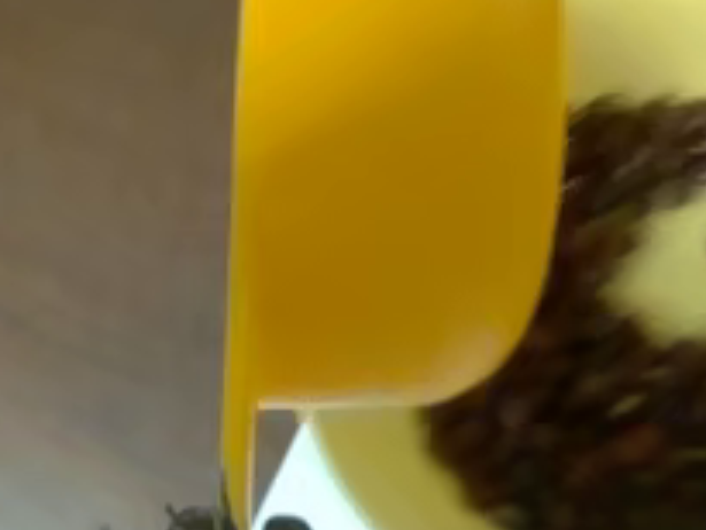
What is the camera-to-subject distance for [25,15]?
41.0 cm

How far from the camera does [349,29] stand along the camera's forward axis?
10.7cm

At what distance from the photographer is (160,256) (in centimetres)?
34.3

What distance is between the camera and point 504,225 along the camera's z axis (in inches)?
4.42

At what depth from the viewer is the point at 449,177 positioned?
0.359ft

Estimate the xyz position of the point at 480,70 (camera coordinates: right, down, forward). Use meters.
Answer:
(0.012, -0.019, 0.110)

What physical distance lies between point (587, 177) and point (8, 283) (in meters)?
0.217

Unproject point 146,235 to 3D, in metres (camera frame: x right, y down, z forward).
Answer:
(-0.065, -0.010, 0.350)

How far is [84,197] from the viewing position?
0.367 m

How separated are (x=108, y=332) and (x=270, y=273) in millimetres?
249

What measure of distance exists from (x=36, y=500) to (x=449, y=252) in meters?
0.262

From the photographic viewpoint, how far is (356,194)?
107 millimetres

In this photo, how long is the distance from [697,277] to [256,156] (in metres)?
0.139

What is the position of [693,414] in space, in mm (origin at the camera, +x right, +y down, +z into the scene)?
(61, 26, 211)

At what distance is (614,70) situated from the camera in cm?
22.5

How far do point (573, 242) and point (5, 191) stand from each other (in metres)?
0.230

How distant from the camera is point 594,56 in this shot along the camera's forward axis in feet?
0.731
